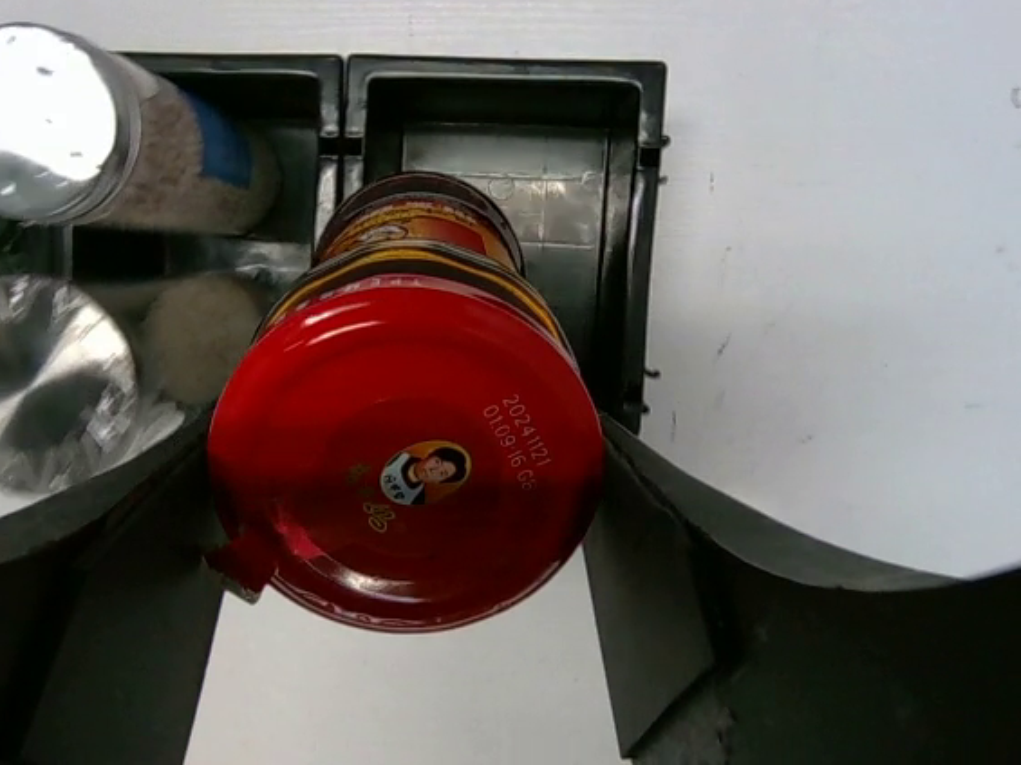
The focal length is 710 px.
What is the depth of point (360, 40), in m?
0.344
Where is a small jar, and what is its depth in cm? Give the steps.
Location: (55, 131)
Edge pixels: (91, 223), (121, 58)
Size in the image = √((121 − 91)² + (223 − 58)²) = 168 px
Actual size ≈ 5.2 cm
Distance from the camera = focal length × actual size / size in the image = 710 × 5.2 / 168 = 22.0 cm
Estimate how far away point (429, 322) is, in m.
0.102
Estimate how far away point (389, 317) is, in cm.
10.2
